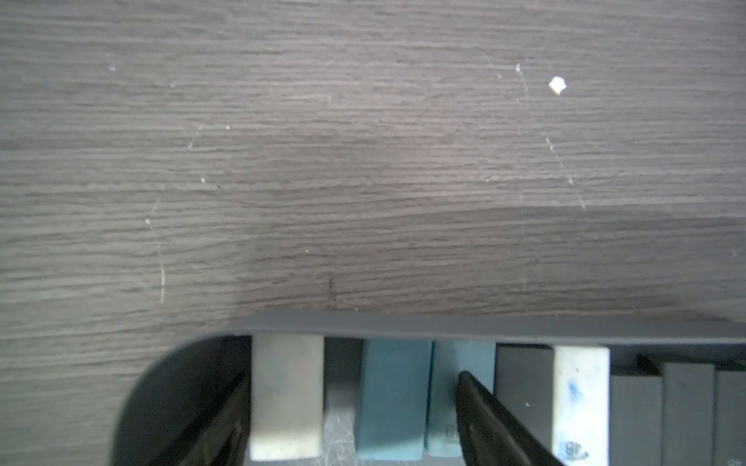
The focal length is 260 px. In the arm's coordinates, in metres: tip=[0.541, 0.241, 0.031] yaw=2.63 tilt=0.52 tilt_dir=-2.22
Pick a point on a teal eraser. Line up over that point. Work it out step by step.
Teal eraser: pixel (393, 399)
Spot straight below the gripper: (362, 383)
Error right in the image ≈ 0.010 m
Error up in the image ≈ -0.004 m
Image right, in the arm's axes = (cos(yaw), sin(yaw)) = (cos(2.63), sin(2.63)) = (-0.872, 0.490)
Image up, in the arm's axes = (-sin(yaw), cos(yaw)) = (-0.490, -0.872)
Move = error right × image right + error up × image up = 0.010 × (-0.872, 0.490) + (-0.004) × (-0.490, -0.872) = (-0.007, 0.008) m
Goal = tip + move = (0.541, 0.241) + (-0.007, 0.008) = (0.534, 0.249) m
Length of the move = √((-0.007)² + 0.008²) = 0.011 m
Lined up before the move (within 0.02 m)? 0.011 < 0.02, so yes
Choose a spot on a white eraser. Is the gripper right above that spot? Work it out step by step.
White eraser: pixel (286, 395)
Spot straight below the gripper: (362, 383)
Error right in the image ≈ -0.026 m
Error up in the image ≈ 0.001 m
Image right, in the arm's axes = (cos(yaw), sin(yaw)) = (cos(2.63), sin(2.63)) = (-0.872, 0.490)
Image up, in the arm's axes = (-sin(yaw), cos(yaw)) = (-0.490, -0.872)
Move = error right × image right + error up × image up = -0.026 × (-0.872, 0.490) + 0.001 × (-0.490, -0.872) = (0.022, -0.014) m
Goal = tip + move = (0.541, 0.241) + (0.022, -0.014) = (0.563, 0.227) m
Length of the move = √(0.022² + (-0.014)²) = 0.026 m
Lined up (within 0.02 m)? 0.026 ≥ 0.02, so no
